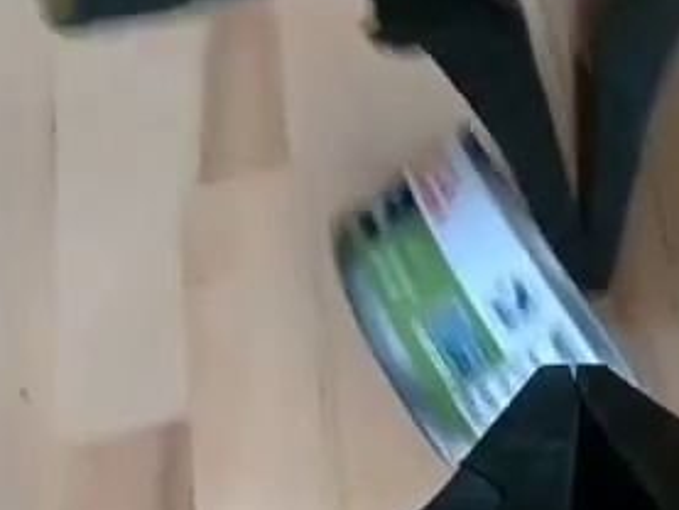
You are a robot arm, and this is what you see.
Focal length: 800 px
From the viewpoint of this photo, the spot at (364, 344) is 8.8 inches away.
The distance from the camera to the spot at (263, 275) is 9.5 inches.
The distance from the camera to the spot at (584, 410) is 3.4 inches.
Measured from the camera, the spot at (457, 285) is 5.1 inches away.
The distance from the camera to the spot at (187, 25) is 11.1 inches.
